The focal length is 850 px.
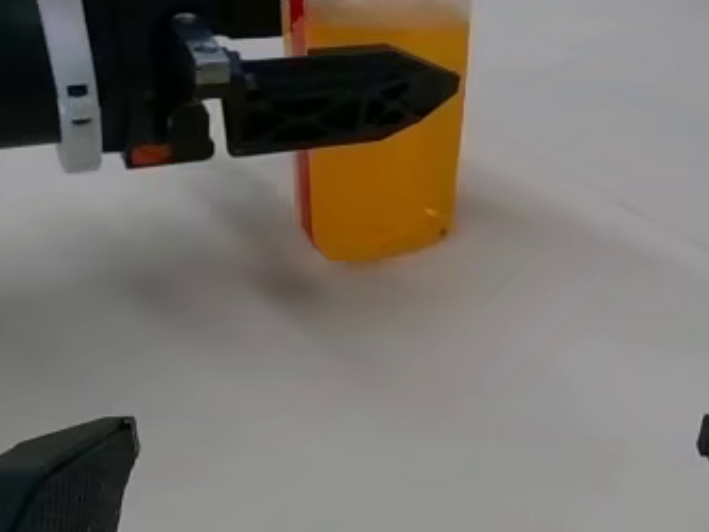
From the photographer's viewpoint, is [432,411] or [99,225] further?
[99,225]

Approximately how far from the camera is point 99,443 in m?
0.09

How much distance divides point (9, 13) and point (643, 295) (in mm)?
216

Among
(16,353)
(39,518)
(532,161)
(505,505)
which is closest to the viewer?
(39,518)

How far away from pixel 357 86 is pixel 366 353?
8.3cm

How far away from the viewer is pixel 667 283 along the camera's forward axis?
0.30 meters

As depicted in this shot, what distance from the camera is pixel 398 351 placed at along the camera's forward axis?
273 millimetres

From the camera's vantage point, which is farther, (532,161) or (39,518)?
(532,161)

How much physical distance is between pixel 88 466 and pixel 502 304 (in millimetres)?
221

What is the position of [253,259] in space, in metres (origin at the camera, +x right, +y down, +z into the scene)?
(-0.037, -0.002, 0.315)

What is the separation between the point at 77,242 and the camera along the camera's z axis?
32.5 cm

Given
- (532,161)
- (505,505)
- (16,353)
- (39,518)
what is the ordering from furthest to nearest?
(532,161), (16,353), (505,505), (39,518)

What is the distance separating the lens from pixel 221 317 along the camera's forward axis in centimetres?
28.9

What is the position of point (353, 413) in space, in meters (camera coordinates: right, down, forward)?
(0.000, 0.045, 0.251)

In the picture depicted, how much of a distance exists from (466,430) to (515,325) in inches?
2.06

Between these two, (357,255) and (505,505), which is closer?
(505,505)

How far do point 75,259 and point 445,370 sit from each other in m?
0.15

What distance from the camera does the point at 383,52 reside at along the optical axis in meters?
0.26

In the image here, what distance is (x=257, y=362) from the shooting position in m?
0.27

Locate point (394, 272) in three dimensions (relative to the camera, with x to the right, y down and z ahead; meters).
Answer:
(0.015, 0.003, 0.308)

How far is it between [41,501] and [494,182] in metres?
0.30

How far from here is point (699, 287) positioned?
29.8cm

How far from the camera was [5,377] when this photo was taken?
266 mm
